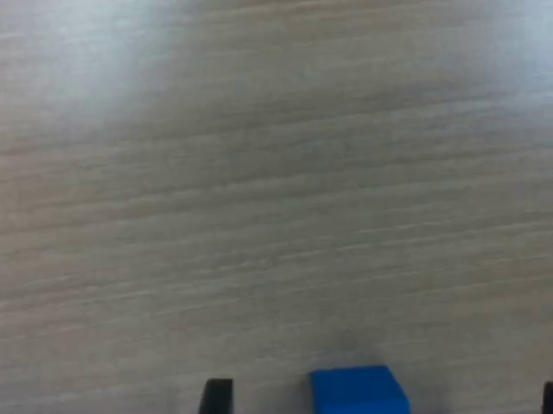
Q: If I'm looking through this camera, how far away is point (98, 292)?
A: 17.2 cm
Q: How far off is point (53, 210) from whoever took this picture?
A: 16.9 cm
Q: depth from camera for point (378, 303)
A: 17.6 cm
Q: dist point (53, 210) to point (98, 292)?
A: 3.0 cm
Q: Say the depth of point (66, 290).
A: 17.1 cm
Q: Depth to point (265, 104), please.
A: 16.9 cm
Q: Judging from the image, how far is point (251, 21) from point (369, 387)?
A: 12.0 cm
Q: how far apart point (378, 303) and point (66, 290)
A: 10.1 cm
